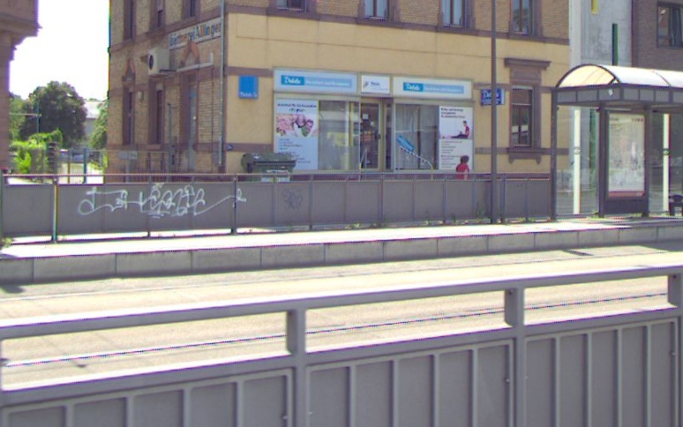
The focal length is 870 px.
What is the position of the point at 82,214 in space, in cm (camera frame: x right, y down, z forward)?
(-385, 1, 1296)

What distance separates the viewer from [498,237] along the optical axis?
14.2m

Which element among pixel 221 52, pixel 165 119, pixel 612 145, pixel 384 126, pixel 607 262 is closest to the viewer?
pixel 607 262

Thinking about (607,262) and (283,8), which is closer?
(607,262)

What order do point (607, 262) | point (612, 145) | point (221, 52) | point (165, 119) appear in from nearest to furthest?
point (607, 262), point (612, 145), point (221, 52), point (165, 119)

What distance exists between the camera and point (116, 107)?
109ft

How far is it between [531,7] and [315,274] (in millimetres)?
22401

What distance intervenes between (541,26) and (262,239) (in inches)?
832

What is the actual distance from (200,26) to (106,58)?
10327mm

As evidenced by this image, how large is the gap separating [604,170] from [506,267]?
337 inches

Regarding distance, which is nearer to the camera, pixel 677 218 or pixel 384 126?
pixel 677 218

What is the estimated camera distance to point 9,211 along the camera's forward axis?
12460 mm

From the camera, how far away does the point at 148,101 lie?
30217 mm

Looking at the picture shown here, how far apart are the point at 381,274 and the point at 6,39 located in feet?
50.3

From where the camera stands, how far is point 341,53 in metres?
26.3

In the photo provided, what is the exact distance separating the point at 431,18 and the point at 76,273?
1997 centimetres

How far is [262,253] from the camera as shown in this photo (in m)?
11.8

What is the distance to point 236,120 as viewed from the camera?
2468 centimetres

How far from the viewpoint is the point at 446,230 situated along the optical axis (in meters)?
13.7

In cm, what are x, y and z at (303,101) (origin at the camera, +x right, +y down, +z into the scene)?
(-115, -320, 2559)

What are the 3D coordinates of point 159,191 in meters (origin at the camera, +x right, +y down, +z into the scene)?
(-2.84, -0.34, 13.56)

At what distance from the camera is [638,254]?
12.4m

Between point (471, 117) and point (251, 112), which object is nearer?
point (251, 112)
